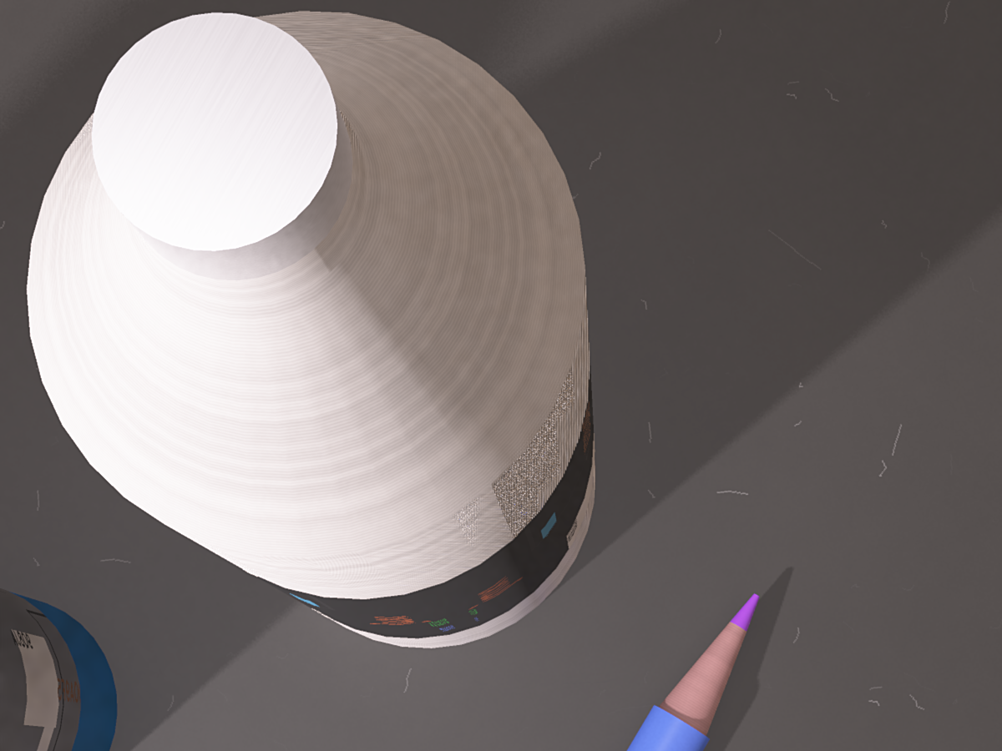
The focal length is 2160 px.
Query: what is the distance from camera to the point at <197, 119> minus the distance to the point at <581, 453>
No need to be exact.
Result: Just about -17 cm.
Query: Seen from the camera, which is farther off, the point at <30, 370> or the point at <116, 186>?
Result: The point at <30, 370> sits farther back.
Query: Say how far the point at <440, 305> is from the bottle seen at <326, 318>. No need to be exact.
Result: Approximately 2 cm.
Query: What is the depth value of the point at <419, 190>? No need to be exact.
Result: 30 cm or so.
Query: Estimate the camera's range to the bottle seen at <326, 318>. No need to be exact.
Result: Maybe 29 cm.
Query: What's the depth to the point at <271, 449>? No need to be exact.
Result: It's roughly 31 cm from the lens.
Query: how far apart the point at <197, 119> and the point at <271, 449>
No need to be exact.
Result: Roughly 6 cm in a straight line.
